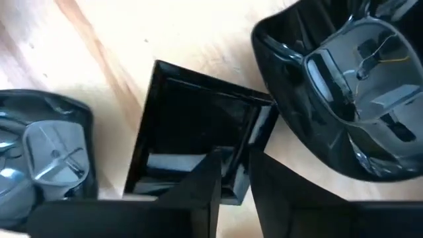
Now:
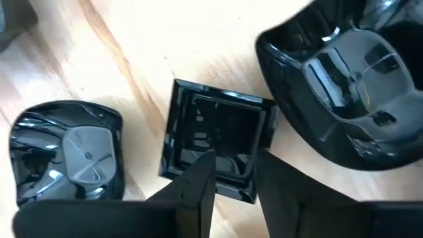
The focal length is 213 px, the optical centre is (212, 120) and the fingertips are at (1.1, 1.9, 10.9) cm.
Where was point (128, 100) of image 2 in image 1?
[101, 89]
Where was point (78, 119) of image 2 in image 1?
[40, 112]
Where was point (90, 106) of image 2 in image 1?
[52, 98]
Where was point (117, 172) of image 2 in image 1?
[89, 173]
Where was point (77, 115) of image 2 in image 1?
[38, 107]
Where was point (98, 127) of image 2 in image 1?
[64, 121]
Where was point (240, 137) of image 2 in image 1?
[229, 133]
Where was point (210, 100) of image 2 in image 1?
[197, 89]
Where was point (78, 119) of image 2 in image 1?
[39, 112]
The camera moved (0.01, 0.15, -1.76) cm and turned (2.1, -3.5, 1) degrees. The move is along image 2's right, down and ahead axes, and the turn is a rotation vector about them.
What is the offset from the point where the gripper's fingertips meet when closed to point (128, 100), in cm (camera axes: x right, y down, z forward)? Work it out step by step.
Same point in image 1: (101, 89)
Lens distortion: small
Corrected for the turn = (101, 89) rotated by (-2.1, 3.5, -1) degrees = (117, 99)
Shift in x = 117 - 128 = -11 px
Pixels from centre = 117 - 212 = -95 px
Depth = (focal length * move right - pixels from centre * move ahead) / shift = (213 * 0.01 - (-95) * (-1.76)) / (-11) = (2.13 - 167.2) / (-11) = -165.07 / (-11) = 15.0 cm
Right of the camera = (x - centre x) * depth / focal length = (128 - 212) * 15.0 / 213 = -5.9 cm
Down from the camera = (y - centre y) * depth / focal length = (100 - 120) * 15.0 / 213 = -1.4 cm
From the fingertips = (right, down, depth) - fingertips = (-5.9, -1.4, 15.0) - (1.1, 1.9, 10.9) = (-7.0, -3.3, 4.1) cm
Between the fingers? no
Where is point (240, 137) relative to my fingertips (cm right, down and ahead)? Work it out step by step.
Same point in image 1: (229, 133)
Lens distortion: small
Corrected for the turn = (229, 133) rotated by (-2.1, 3.5, -1) degrees = (243, 141)
Shift in y = 141 - 137 = 4 px, too small to triangulate
Estimated depth: about 12.1 cm
Right of the camera = (x - centre x) * depth / focal length = (240 - 212) * 12.1 / 213 = 1.6 cm
Down from the camera = (y - centre y) * depth / focal length = (137 - 120) * 12.1 / 213 = 1.0 cm
From the fingertips = (right, down, depth) - fingertips = (1.6, 1.0, 12.1) - (1.1, 1.9, 10.9) = (0.5, -0.9, 1.2) cm
Between the fingers? maybe
